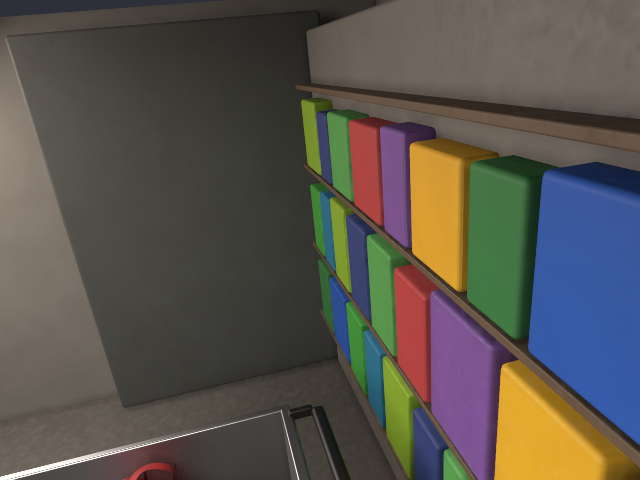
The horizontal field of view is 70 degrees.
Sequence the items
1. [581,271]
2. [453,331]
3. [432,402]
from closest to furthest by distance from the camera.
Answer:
[581,271] → [453,331] → [432,402]

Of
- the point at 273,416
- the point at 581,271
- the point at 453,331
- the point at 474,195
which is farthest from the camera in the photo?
the point at 273,416

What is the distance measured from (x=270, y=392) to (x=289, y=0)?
2453 mm

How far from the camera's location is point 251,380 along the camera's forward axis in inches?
127.09

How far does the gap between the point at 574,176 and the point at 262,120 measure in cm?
217.3

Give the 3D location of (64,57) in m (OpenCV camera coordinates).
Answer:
(-1.292, -0.923, 2.325)

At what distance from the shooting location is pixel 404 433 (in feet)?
5.751

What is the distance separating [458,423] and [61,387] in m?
2.862

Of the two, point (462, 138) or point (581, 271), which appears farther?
point (462, 138)

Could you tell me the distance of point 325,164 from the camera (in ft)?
7.272

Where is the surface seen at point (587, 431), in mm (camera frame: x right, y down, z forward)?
(467, 335, 803)

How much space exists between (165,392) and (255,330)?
0.738 meters

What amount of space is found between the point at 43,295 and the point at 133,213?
0.844m

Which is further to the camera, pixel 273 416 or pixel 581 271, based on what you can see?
pixel 273 416

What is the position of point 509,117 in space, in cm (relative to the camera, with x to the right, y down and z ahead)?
(33.6, -21.7, 81.6)

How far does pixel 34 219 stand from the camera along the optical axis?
2713 millimetres

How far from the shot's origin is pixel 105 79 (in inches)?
94.57

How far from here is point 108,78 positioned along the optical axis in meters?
2.404

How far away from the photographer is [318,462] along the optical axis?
8.263 feet

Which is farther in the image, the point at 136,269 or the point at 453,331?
the point at 136,269

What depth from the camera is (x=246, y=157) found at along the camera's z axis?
2716mm

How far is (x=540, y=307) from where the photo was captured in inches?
32.51

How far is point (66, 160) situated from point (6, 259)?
789 millimetres
